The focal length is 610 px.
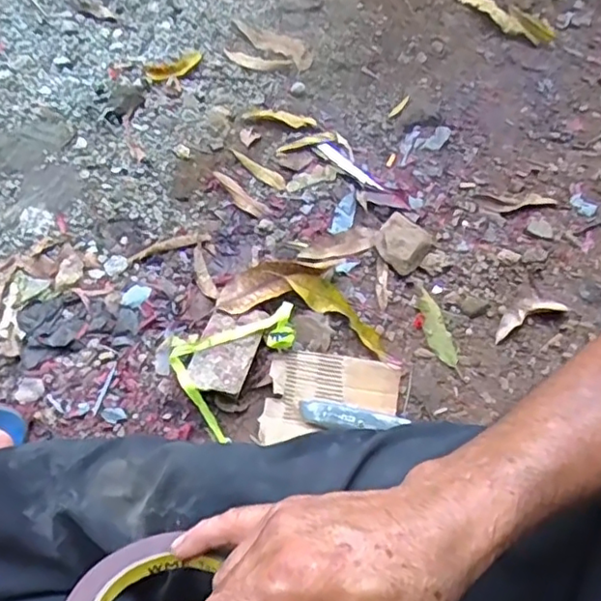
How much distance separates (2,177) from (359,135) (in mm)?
551

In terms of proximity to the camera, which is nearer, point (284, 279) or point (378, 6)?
point (284, 279)

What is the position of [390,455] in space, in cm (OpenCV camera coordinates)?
(6.8, 11.7, 46.0)

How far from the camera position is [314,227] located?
0.900 metres

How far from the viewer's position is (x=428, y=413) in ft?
2.547

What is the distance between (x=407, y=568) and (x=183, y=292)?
2.043 ft

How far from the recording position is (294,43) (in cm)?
110.5

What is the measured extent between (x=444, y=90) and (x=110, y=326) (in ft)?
2.253

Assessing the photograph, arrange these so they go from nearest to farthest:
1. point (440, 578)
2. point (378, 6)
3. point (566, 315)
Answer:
point (440, 578) → point (566, 315) → point (378, 6)

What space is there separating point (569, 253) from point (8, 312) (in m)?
0.797

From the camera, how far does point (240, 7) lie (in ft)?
3.747

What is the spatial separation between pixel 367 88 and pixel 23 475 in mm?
834

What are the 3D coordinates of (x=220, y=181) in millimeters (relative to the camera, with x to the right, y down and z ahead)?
(-120, -180, 919)

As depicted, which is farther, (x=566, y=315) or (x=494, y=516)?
(x=566, y=315)

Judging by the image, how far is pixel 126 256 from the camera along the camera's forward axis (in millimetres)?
843

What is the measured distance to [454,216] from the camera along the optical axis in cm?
93.2

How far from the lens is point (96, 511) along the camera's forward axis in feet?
1.578

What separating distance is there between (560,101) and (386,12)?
14.25 inches

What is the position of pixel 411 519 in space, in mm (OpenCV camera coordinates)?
(49, 97, 271)

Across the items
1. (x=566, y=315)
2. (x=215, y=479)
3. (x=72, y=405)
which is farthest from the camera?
(x=566, y=315)

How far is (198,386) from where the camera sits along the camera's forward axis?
2.426 feet

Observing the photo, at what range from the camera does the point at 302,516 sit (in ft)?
0.882

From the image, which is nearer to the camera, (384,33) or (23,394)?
(23,394)
